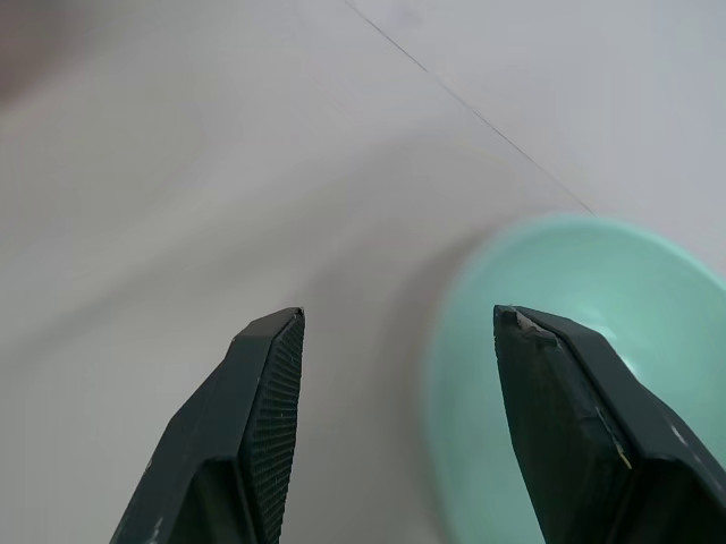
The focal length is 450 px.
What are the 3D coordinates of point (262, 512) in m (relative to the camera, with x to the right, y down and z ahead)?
(-0.014, 0.036, 0.066)

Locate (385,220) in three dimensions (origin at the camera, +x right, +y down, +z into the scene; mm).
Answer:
(12, -23, 200)

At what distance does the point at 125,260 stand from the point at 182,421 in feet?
0.39

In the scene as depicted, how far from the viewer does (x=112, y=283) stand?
157 millimetres

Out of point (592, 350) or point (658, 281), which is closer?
point (592, 350)

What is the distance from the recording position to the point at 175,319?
158 mm

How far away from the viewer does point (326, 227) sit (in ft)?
0.62

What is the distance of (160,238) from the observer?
0.17 m

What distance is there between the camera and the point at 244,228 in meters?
0.18

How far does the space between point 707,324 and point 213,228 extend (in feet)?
0.62

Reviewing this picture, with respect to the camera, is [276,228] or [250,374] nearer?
[250,374]

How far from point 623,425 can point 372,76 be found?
0.710 ft

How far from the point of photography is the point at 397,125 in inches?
8.90

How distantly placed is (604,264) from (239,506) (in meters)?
0.16

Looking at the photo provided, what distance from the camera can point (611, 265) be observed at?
170 mm

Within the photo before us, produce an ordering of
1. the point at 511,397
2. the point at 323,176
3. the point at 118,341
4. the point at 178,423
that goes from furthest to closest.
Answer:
the point at 323,176, the point at 118,341, the point at 511,397, the point at 178,423

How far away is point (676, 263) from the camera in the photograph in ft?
0.54

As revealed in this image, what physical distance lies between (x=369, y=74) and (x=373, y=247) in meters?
0.10

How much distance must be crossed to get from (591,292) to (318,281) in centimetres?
10.6

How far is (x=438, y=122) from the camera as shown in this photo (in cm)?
23.4

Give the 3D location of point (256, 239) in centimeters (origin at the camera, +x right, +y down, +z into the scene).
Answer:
(-4.0, -1.3, 17.9)

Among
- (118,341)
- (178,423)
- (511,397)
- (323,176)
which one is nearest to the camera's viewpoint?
(178,423)

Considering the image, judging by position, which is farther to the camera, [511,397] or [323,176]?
[323,176]
